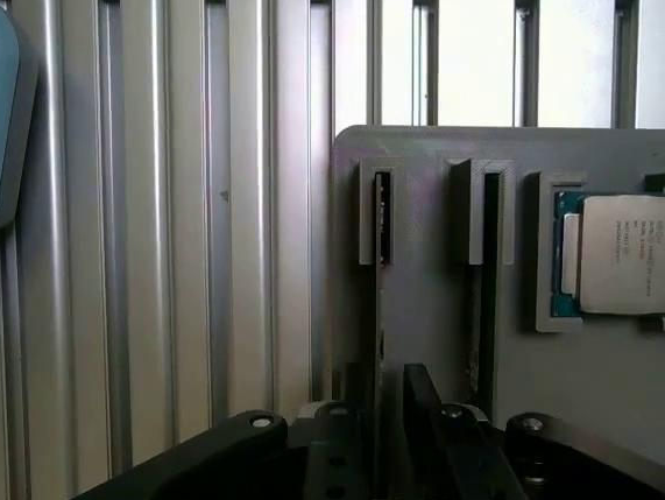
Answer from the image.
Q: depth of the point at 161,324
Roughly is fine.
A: 7 inches.
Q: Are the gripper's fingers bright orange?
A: No, they're black.
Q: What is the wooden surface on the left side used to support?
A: The surface is ridged metal, not wood.
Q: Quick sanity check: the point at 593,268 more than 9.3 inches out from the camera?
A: No.
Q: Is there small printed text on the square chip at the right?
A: Yes, there is.
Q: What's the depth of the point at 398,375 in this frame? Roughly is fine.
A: 7 inches or so.
